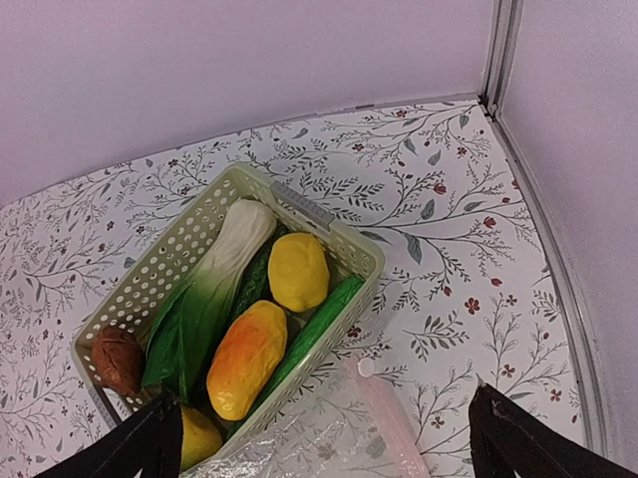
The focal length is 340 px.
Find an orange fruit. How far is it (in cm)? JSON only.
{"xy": [246, 357], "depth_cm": 27.7}
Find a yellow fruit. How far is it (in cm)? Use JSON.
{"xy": [297, 271], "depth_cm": 31.4}
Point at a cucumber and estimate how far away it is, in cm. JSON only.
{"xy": [319, 329], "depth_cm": 29.5}
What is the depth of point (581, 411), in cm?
24.7
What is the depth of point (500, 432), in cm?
7.2
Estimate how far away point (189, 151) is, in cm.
51.7
